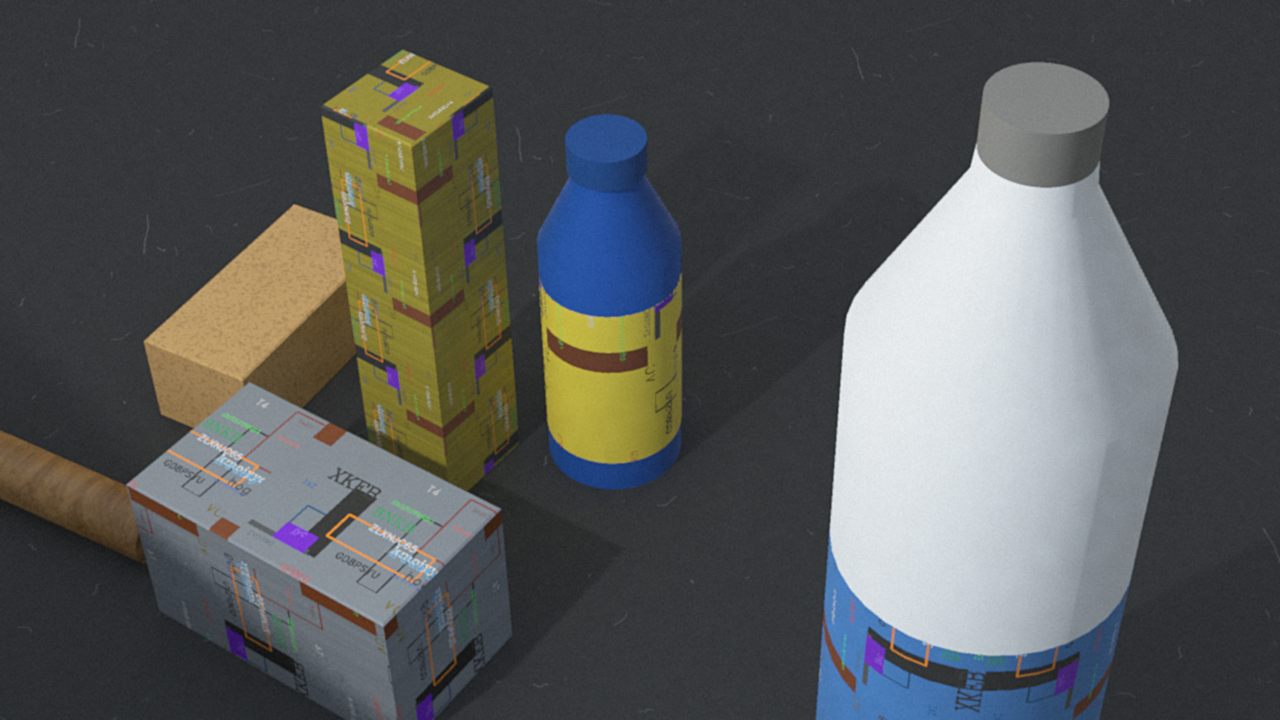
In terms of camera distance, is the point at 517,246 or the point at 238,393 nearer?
the point at 238,393

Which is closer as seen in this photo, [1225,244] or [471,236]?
[471,236]

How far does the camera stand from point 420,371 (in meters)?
0.772

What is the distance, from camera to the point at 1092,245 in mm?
496

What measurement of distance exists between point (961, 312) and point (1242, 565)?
33.7 cm

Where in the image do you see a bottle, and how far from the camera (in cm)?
(611,312), 75.8 cm

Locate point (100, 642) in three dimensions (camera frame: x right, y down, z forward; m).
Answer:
(-0.205, 0.107, 0.766)

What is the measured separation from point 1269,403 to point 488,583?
1.150ft

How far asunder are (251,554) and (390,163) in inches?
5.72

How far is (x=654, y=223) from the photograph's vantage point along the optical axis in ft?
2.465

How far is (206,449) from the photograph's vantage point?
74.1cm

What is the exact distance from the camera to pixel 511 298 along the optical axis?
912 mm

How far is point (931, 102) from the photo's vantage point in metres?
1.021

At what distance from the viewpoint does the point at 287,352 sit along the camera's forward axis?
834 millimetres

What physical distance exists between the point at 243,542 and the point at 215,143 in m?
0.351

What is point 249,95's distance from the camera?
3.391ft

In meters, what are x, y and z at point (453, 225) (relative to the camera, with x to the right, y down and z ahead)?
(-0.068, -0.049, 0.735)

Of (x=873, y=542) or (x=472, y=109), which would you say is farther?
(x=472, y=109)
